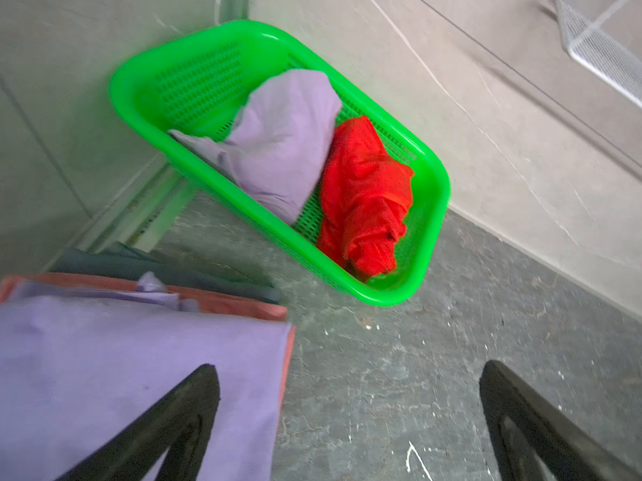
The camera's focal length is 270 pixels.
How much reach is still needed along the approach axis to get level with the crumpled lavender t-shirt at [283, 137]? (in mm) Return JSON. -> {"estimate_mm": 307}
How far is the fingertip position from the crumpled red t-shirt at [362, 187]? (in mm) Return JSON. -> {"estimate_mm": 259}
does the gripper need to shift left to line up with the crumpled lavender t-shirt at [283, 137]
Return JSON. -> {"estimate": true}
